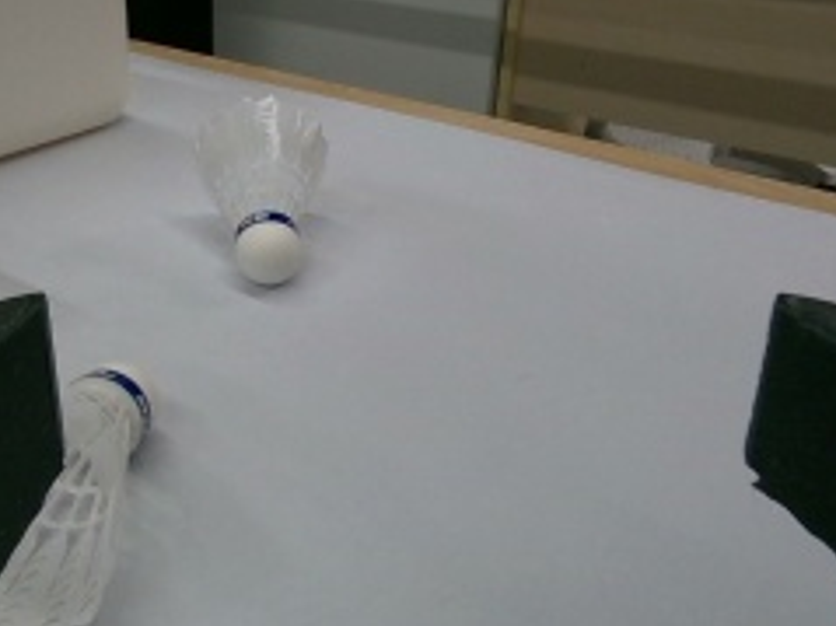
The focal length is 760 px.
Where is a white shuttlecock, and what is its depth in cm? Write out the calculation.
Position in the image: (260, 145)
Edge pixels: (219, 209), (323, 167)
Size in the image = √((323 − 219)² + (209 − 167)²) = 112 px
True size ≈ 5.1 cm
Distance from the camera = focal length × true size ÷ size in the image = 760 × 5.1 ÷ 112 = 34.6 cm
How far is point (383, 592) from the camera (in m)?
0.182
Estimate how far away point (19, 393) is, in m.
0.085
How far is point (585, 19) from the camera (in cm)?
143.2
